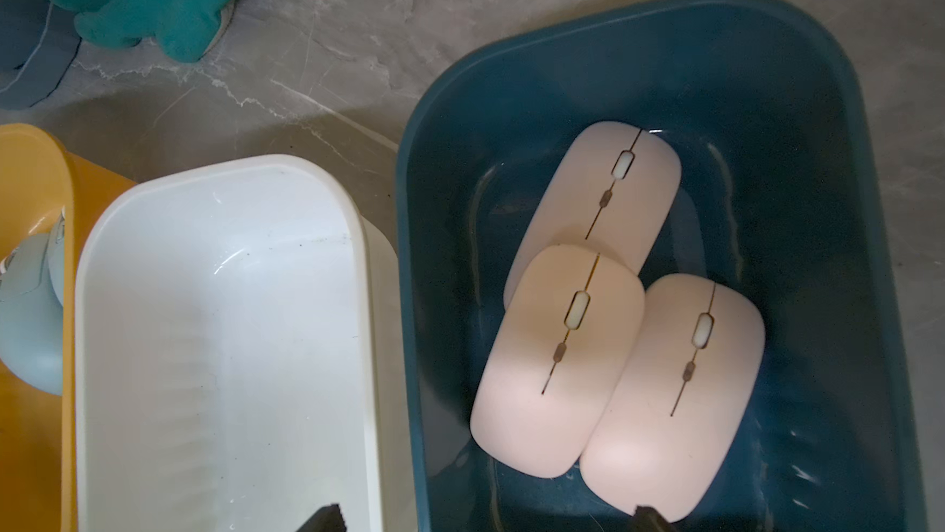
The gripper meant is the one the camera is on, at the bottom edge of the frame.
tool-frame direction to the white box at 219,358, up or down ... Down.
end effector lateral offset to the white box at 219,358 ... Left 0.171 m.
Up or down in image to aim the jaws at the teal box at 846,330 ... Up.
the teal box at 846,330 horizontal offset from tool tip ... Right 0.129 m.
